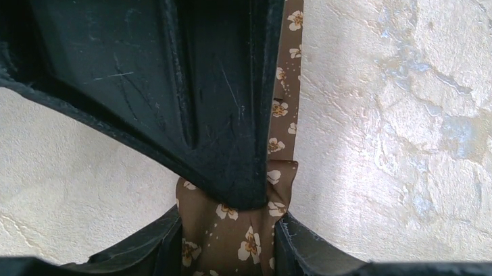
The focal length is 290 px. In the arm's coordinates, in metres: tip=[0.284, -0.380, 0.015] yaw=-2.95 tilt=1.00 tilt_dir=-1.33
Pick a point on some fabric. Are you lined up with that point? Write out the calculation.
Fabric: at (228, 261)
Going straight down, the gripper lands at: (233, 199)
Gap right in the picture ≈ 0.003 m
Gap up in the picture ≈ -0.023 m
Picture right, in the arm's axes = (cos(yaw), sin(yaw)) = (cos(-2.95), sin(-2.95)) = (-0.982, -0.190)
Picture up, in the arm's axes = (-sin(yaw), cos(yaw)) = (0.190, -0.982)
Move = gap right × picture right + gap up × picture up = 0.003 × (-0.982, -0.190) + (-0.023) × (0.190, -0.982) = (-0.007, 0.022) m
Goal = tip + move = (0.284, -0.380) + (-0.007, 0.022) = (0.277, -0.358) m
Length of the move = √((-0.007)² + 0.022²) = 0.023 m
Lined up (within 0.02 m)? 0.023 ≥ 0.02, so no
